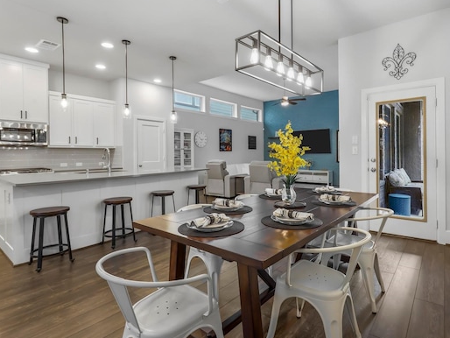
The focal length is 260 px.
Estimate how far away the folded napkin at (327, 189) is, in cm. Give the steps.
Edge pixels: (313, 190), (338, 188)
Actual size ≈ 28.2 cm
Apparent size = √((338 - 313)² + (190 - 188)²) = 25 px
Depth = focal length · actual size / apparent size = 260 · 28.2 / 25 = 293.3 cm
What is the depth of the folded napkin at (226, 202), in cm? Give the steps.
Edge pixels: (212, 202), (243, 204)
Actual size ≈ 25.9 cm
Apparent size = √((243 - 212)² + (204 - 202)²) = 31 px
Depth = focal length · actual size / apparent size = 260 · 25.9 / 31 = 217.2 cm
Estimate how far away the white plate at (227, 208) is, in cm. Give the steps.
Edge pixels: (211, 207), (243, 207)
Actual size ≈ 25.6 cm
Apparent size = 243 - 211 = 32 px
Depth = focal length · actual size / apparent size = 260 · 25.6 / 32 = 208.0 cm
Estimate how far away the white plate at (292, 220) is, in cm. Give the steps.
Edge pixels: (271, 219), (314, 219)
Actual size ≈ 27.6 cm
Apparent size = 314 - 271 = 43 px
Depth = focal length · actual size / apparent size = 260 · 27.6 / 43 = 166.9 cm
